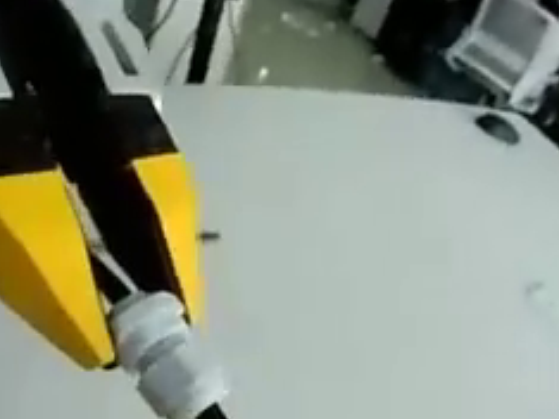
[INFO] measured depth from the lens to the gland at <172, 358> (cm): 11
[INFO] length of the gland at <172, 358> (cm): 3
